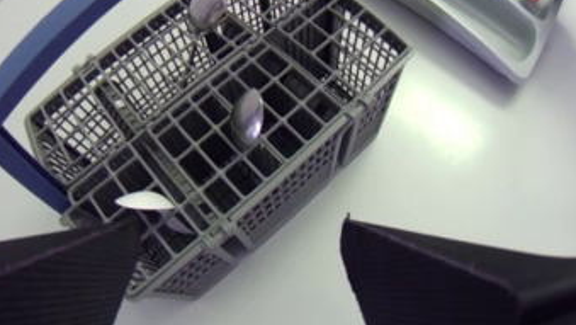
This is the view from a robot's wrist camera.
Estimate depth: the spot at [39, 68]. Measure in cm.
That's 12.0 cm.

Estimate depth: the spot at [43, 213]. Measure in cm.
That's 31.2 cm.

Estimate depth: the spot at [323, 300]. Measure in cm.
That's 28.4 cm.

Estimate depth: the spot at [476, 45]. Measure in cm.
That's 32.5 cm.

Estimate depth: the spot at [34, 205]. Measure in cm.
That's 31.6 cm.

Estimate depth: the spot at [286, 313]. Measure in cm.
That's 28.1 cm.

